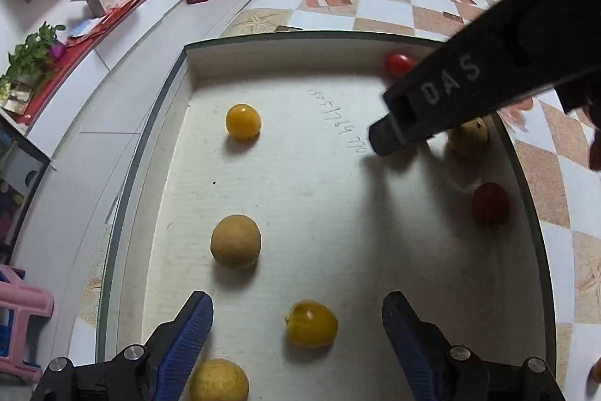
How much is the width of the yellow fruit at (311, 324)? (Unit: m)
0.02 meters
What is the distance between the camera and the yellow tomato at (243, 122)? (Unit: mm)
155 millimeters
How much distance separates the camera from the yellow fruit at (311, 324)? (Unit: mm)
110 millimeters
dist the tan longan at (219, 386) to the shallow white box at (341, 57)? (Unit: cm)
21 centimeters
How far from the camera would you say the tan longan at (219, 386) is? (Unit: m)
0.10 meters
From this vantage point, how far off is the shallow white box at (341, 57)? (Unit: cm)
18 centimeters
